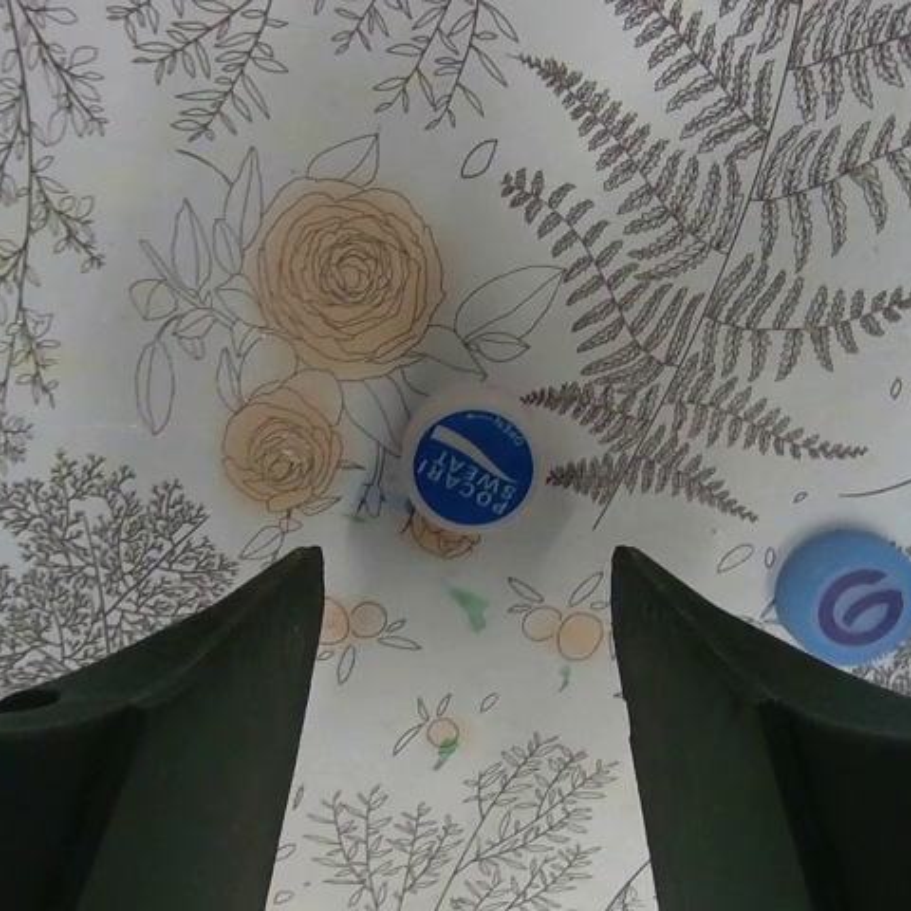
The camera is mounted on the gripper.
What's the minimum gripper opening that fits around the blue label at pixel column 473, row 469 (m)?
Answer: approx. 0.025 m
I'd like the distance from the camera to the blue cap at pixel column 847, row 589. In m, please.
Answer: approx. 0.167 m
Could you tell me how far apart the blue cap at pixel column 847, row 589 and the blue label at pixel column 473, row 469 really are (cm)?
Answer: approx. 9.0 cm
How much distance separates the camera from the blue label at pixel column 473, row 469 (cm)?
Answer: approx. 15.1 cm
